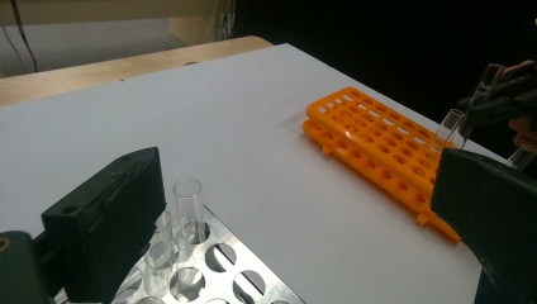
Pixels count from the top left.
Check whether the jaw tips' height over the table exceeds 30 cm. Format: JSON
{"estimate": false}
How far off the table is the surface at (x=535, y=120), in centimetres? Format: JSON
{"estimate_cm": 12.5}
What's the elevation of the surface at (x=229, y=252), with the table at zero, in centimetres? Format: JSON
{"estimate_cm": 7.3}
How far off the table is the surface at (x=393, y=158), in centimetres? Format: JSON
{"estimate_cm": 4.9}
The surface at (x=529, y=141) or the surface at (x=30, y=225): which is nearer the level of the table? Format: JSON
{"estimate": "surface at (x=30, y=225)"}
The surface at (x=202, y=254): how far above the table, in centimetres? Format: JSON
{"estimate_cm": 7.3}
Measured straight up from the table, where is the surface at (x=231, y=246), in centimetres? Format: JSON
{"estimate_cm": 7.3}
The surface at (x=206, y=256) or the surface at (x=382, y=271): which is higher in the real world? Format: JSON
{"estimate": "surface at (x=206, y=256)"}
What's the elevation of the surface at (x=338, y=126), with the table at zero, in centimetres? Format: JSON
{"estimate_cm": 4.8}
